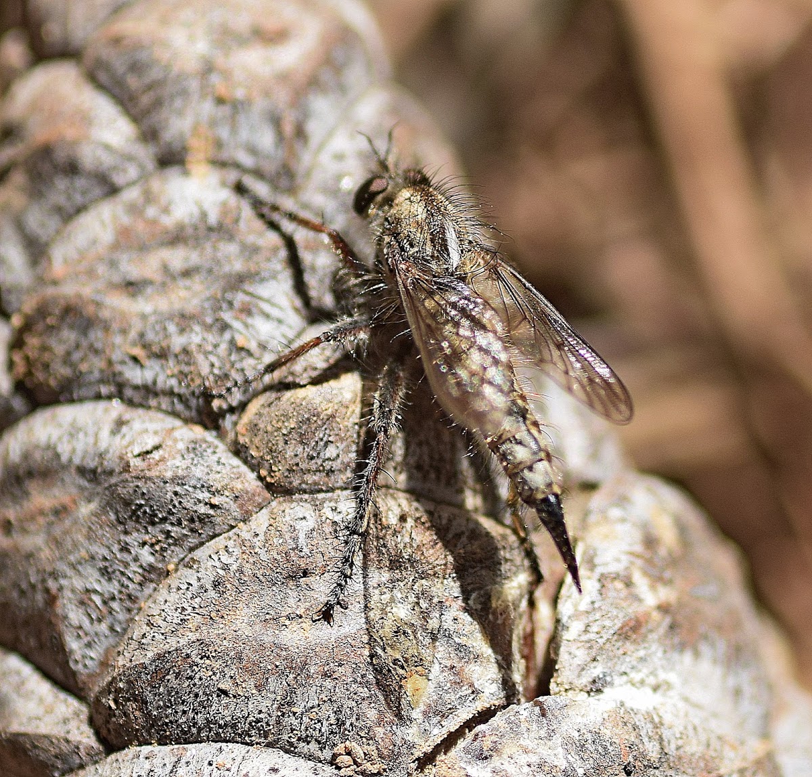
Operator: The robber fly: how long?
Robot: 1.7 centimeters.
